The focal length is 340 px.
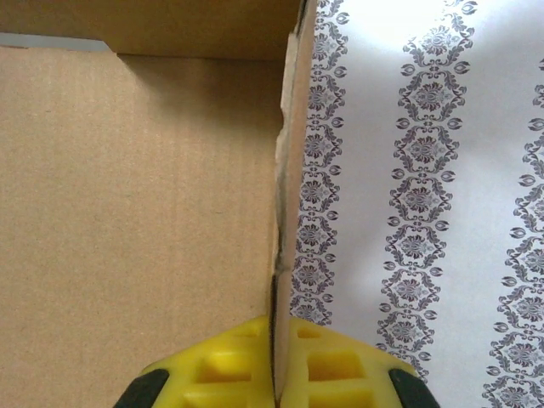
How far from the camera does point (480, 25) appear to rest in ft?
1.15

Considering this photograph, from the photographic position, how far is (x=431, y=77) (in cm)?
37.6

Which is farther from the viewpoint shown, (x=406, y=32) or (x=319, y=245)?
(x=319, y=245)

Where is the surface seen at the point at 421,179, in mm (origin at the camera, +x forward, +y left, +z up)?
(400, -179, 33)

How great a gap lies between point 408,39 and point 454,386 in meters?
0.44

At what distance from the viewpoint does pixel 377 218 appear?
425mm

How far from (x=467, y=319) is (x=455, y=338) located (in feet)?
0.10

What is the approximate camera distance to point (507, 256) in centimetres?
38.6

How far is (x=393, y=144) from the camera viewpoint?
402 mm

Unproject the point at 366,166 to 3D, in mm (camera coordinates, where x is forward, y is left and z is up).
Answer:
(417, -118, 52)

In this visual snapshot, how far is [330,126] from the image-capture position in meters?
0.42

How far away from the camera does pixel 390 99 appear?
394 mm

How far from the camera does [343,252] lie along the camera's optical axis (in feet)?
1.47

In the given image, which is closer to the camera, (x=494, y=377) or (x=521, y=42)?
(x=521, y=42)

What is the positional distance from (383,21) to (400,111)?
10.4 centimetres

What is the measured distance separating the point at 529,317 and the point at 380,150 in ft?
0.87

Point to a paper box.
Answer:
[137, 195]
